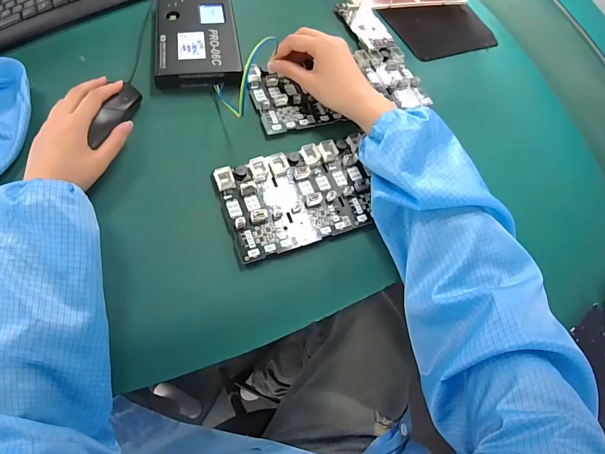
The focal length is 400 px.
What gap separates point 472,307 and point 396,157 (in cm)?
15.0

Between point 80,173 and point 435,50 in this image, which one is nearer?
point 80,173

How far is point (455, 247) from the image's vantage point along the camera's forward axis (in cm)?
35.6

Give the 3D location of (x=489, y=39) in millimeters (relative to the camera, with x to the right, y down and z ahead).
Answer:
(360, -314, 615)

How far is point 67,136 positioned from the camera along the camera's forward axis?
1.033 feet

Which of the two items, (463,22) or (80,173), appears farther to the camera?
(463,22)

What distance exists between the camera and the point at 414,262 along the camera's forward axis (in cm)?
37.0

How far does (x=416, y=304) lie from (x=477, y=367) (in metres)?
0.086

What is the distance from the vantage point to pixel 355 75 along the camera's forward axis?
15.46 inches

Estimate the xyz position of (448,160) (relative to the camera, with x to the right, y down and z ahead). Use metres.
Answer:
(0.150, -0.062, 0.384)

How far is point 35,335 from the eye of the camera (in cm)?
25.1

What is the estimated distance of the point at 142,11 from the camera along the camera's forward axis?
0.443 meters

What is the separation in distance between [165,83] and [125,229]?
0.174 metres

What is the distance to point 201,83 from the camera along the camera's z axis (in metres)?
0.423

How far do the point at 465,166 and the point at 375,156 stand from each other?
0.099 m

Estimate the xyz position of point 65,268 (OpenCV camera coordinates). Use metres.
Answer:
(-0.188, 0.037, 0.284)

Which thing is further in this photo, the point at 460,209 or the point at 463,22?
the point at 463,22

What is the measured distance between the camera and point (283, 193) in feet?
1.294

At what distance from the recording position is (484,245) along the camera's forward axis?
0.349 meters

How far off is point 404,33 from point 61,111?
1.671 feet

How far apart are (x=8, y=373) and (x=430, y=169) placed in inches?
15.97
